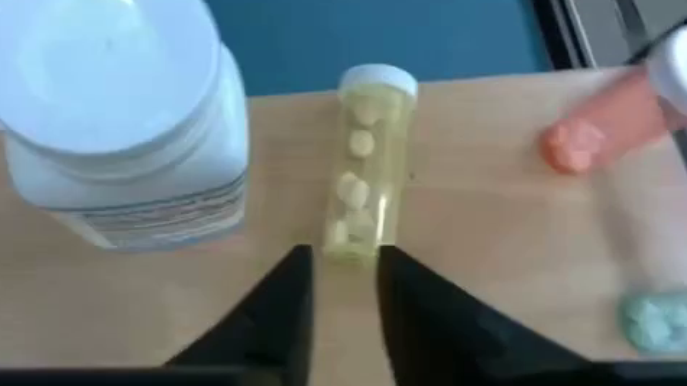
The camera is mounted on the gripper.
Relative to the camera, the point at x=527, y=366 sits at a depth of 0.059 m.
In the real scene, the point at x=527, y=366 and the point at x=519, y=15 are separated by 0.407 m, point to point.
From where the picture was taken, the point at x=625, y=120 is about 0.154 m away.
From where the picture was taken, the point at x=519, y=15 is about 0.406 m away.
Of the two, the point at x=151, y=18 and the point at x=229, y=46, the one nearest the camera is the point at x=151, y=18.
